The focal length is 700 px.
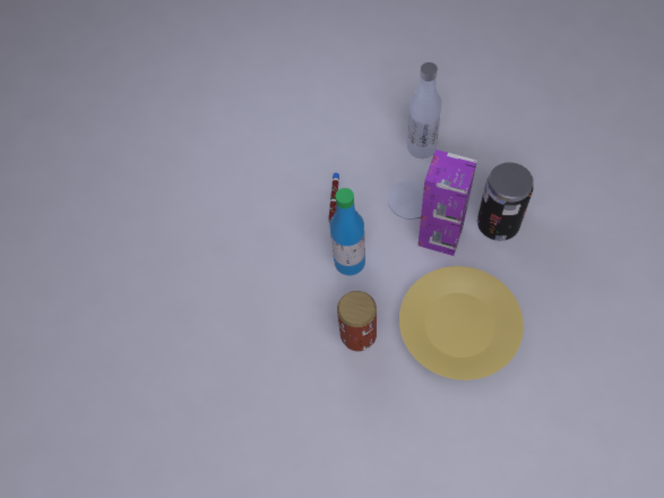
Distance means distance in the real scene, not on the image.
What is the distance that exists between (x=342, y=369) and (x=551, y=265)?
43.9 cm

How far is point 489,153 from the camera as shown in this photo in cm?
143.8

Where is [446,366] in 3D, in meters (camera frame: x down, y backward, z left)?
(0.203, -1.213, -0.199)

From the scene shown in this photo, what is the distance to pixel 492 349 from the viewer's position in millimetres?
1229

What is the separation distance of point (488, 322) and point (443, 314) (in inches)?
3.13

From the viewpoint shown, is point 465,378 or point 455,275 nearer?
point 465,378

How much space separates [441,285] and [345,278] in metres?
0.180

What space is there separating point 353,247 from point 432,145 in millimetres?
321

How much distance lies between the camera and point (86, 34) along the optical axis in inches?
65.73

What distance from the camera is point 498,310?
4.142 ft

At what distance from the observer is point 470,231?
1.353 meters

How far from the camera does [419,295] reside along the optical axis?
1.279m

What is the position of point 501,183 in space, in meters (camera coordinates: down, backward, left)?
(-0.113, -1.222, -0.296)

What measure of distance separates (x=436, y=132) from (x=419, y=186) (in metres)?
0.109

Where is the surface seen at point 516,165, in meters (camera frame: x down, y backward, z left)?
(-0.147, -1.238, -0.326)

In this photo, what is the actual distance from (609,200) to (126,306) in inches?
37.49

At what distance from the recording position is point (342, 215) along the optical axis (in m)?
1.163

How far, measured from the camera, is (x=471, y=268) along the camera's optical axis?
129.1 centimetres

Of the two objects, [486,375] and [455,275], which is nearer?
[486,375]

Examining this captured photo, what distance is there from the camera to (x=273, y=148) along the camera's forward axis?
1476mm
